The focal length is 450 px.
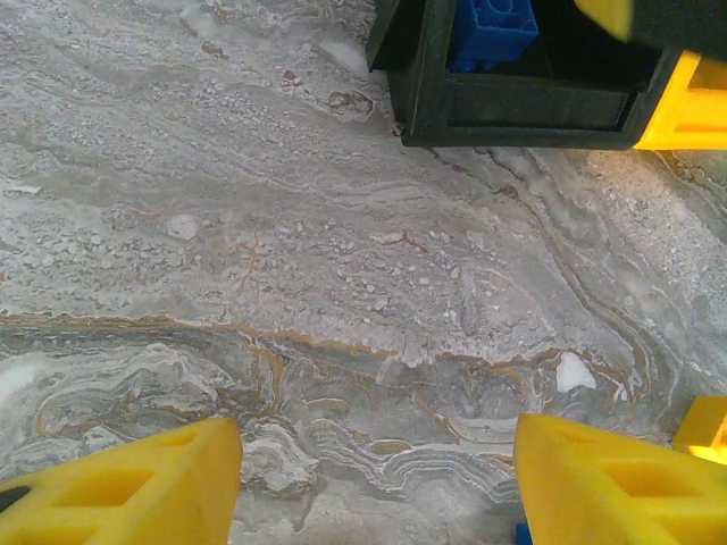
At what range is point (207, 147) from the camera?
0.180m

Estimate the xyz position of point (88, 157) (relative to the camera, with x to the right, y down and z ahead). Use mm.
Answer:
(-105, -43, 165)

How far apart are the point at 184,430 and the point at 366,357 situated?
100mm

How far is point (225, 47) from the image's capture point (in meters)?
0.194

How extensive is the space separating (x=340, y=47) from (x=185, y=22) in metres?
0.069

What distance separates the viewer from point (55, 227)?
156mm

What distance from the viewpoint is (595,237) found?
9.01 inches

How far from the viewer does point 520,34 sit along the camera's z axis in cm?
19.5

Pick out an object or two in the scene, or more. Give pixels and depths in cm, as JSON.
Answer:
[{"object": "bare worktop", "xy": [341, 250], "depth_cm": 18.6}]

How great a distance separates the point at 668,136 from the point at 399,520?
0.213 meters

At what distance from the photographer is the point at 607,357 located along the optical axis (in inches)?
8.33

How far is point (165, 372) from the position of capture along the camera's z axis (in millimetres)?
154

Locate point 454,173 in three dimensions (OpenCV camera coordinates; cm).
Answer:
(4.1, -4.8, 21.3)

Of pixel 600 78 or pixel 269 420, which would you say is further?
pixel 600 78

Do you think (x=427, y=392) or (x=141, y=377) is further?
(x=427, y=392)

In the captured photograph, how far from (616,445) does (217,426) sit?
7.0 cm

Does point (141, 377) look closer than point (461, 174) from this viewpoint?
Yes

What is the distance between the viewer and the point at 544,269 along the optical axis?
0.702 feet
